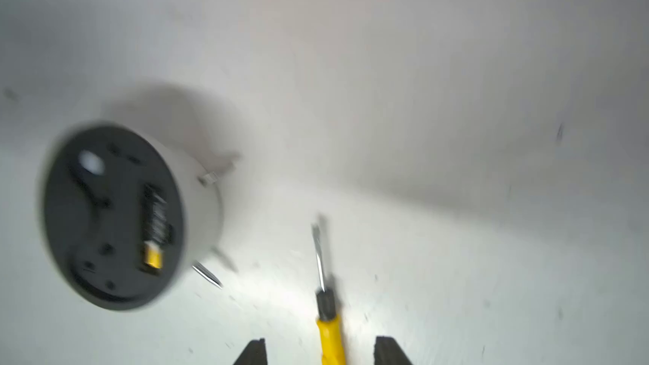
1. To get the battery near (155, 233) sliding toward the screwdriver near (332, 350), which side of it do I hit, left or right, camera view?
Left
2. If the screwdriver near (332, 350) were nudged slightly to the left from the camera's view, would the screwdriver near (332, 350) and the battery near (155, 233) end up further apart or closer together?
Closer together
